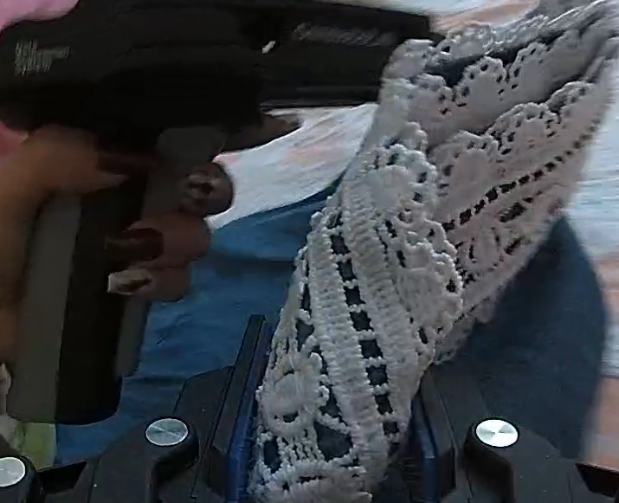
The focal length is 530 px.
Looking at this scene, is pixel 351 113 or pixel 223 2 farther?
pixel 351 113

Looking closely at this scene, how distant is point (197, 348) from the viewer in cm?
25.8

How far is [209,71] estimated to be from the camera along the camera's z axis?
0.116 m

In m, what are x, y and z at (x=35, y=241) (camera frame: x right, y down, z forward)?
(-0.086, -0.002, 0.151)

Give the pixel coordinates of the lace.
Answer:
(507,121)

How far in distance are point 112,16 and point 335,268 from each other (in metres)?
0.083

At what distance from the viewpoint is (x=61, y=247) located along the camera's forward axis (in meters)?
0.152

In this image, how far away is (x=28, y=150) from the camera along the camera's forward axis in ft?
0.449

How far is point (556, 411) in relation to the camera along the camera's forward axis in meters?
0.166

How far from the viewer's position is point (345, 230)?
0.098 metres

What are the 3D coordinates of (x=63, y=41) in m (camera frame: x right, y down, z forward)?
(-0.062, -0.052, 0.116)

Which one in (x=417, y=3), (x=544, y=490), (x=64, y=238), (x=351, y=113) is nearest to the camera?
(x=544, y=490)

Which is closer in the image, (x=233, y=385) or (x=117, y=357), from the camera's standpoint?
(x=233, y=385)

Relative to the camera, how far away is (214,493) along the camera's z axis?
2.90 inches

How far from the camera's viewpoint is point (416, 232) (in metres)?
0.095

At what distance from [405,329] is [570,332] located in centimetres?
12.6

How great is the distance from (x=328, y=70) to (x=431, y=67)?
2.6 centimetres
